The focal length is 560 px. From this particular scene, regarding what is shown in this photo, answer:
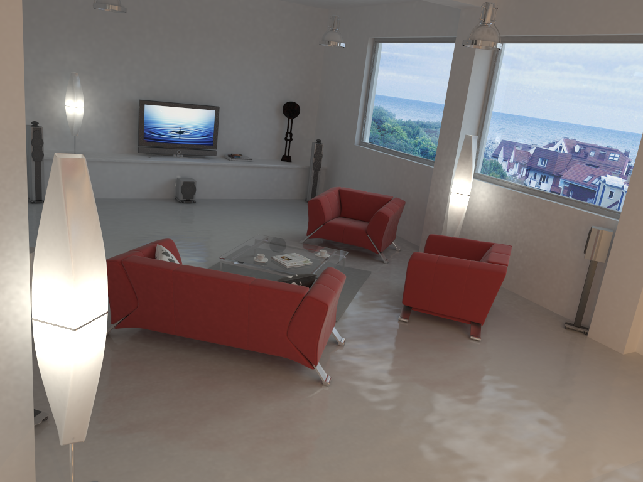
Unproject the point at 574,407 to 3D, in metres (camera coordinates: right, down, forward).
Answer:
(1.97, 1.30, 4.34)

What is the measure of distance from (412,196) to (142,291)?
5.15 meters

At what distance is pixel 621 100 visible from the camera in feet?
18.7

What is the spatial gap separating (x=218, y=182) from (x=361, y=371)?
19.9ft

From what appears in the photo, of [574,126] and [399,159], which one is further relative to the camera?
[399,159]

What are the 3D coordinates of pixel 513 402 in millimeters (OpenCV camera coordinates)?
(1483, 1250, 4306)

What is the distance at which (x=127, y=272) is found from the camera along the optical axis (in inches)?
166

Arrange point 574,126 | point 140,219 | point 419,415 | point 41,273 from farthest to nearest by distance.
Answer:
point 140,219
point 574,126
point 419,415
point 41,273

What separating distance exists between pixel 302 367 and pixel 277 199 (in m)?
6.27

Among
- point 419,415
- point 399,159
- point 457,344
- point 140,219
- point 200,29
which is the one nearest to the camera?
point 419,415

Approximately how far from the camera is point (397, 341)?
5.10 m

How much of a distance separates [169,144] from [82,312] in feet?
24.7

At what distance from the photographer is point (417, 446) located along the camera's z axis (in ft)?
11.9

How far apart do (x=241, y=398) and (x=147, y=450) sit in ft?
2.63

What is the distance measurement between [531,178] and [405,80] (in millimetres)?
2937

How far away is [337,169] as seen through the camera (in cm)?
1036

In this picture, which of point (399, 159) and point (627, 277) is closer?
point (627, 277)

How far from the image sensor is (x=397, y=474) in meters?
3.34

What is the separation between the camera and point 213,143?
9893 mm

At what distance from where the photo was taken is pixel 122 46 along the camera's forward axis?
8.95 m

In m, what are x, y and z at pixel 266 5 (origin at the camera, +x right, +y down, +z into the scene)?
(-0.97, -4.17, 9.87)

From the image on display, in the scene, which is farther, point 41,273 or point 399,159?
point 399,159

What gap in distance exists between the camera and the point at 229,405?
150 inches
